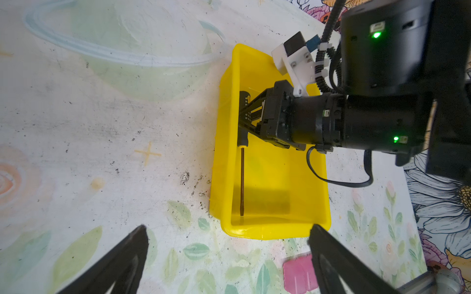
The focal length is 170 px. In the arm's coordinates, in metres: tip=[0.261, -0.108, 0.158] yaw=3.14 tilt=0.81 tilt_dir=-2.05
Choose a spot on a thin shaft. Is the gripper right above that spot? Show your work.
Thin shaft: pixel (241, 148)
Where the gripper would land: (185, 206)
Error right in the image: about 0.087 m
Error up in the image: about 0.082 m
Image right, in the arm's axes = (cos(yaw), sin(yaw)) = (cos(3.14), sin(3.14)) = (-1.000, 0.002)
Image up, in the arm's axes = (-sin(yaw), cos(yaw)) = (-0.002, -1.000)
Move = error right * image right + error up * image up = 0.087 * (-1.000, 0.002) + 0.082 * (-0.002, -1.000) = (-0.087, -0.082) m
New position = tip + move = (0.261, -0.108) + (-0.087, -0.082) = (0.174, -0.190) m
Length of the move = sqrt((-0.087)^2 + (-0.082)^2) = 0.120 m
Lined up (within 0.02 m)? 0.120 >= 0.02, so no
